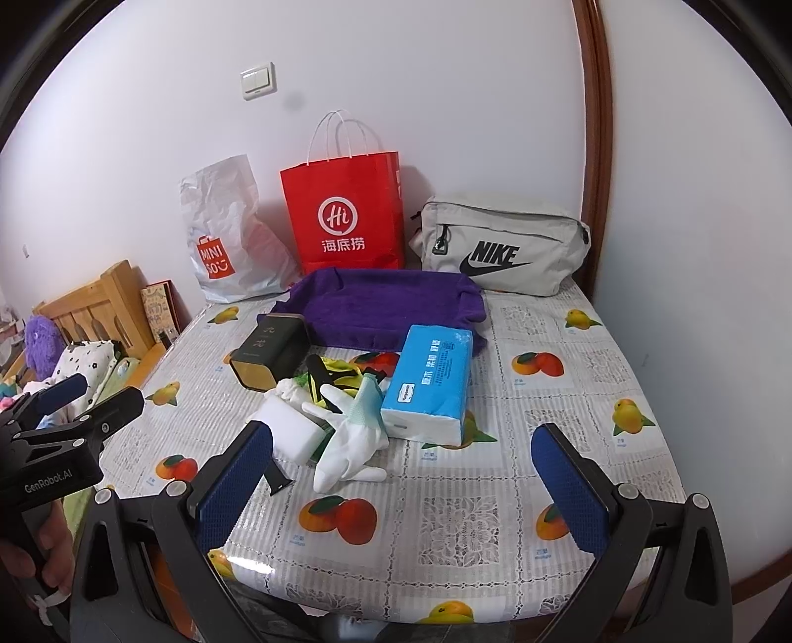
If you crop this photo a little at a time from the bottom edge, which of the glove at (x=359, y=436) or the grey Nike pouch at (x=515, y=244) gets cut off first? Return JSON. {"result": "the glove"}
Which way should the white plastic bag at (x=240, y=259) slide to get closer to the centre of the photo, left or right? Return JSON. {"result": "right"}
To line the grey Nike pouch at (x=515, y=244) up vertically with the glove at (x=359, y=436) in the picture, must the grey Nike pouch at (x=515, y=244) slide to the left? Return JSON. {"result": "yes"}
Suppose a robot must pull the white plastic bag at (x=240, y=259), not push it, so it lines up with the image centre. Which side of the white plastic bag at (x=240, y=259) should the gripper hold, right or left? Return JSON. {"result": "right"}
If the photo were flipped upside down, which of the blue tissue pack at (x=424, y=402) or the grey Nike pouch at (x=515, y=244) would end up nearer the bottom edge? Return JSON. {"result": "the grey Nike pouch"}
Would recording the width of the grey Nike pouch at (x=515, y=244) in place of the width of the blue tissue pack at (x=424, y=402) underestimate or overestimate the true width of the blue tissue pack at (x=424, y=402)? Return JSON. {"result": "overestimate"}
